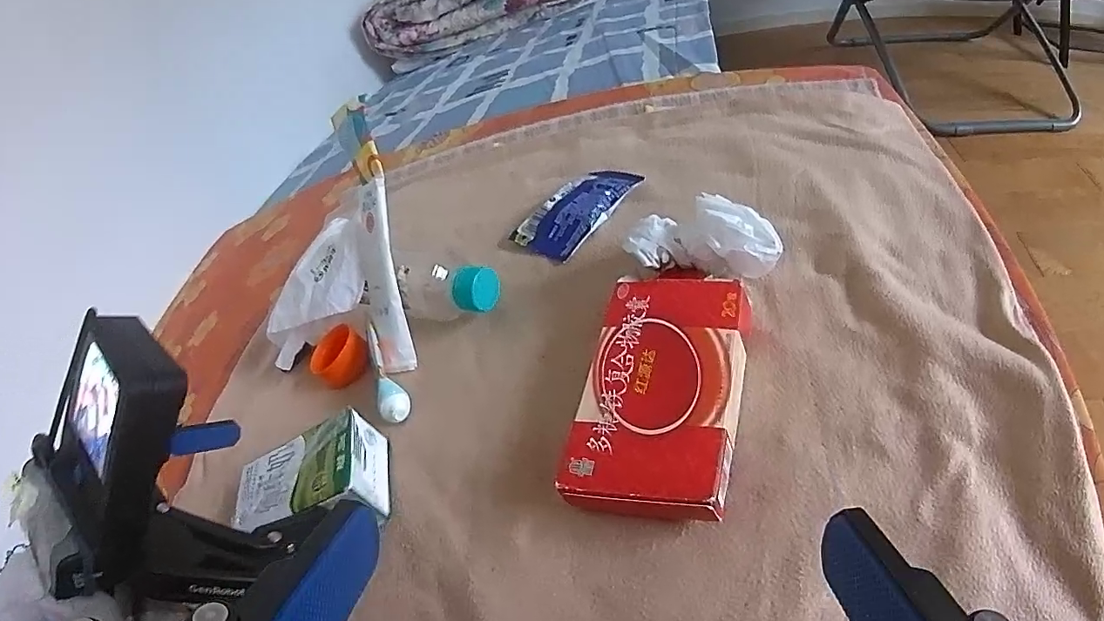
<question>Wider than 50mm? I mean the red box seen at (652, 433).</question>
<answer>yes</answer>
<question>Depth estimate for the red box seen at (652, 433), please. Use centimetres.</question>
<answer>roughly 24.6cm</answer>
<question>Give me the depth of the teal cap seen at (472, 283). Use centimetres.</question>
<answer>roughly 35.0cm</answer>
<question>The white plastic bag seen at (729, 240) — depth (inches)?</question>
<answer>roughly 11.5in</answer>
